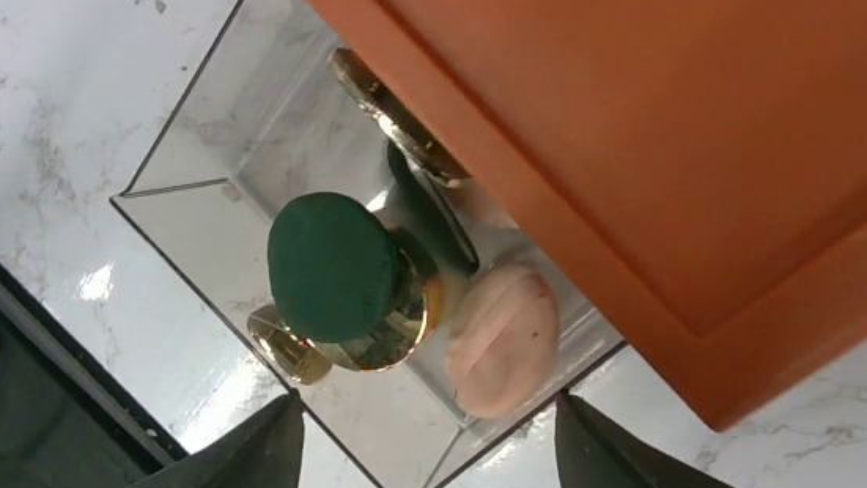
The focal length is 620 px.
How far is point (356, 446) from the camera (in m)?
0.305
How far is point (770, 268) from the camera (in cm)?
8.9
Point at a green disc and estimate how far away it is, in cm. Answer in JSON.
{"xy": [332, 255], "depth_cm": 20.7}
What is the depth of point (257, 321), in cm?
24.5
